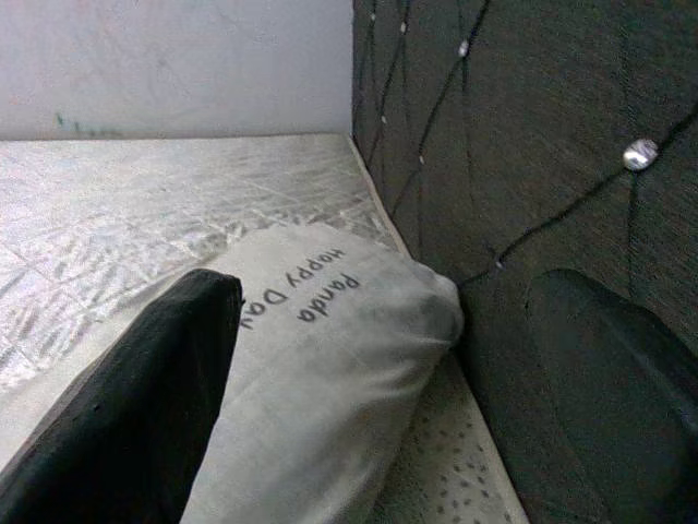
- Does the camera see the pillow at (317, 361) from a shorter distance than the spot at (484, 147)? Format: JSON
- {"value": true}
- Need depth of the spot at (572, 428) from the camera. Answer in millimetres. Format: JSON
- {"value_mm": 86}
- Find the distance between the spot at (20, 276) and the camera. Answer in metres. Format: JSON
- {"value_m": 0.697}
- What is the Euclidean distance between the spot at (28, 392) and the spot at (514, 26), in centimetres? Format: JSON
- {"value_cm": 49.8}
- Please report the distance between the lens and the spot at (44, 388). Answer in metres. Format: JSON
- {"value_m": 0.344}
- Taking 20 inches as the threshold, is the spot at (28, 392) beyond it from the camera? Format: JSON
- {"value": false}
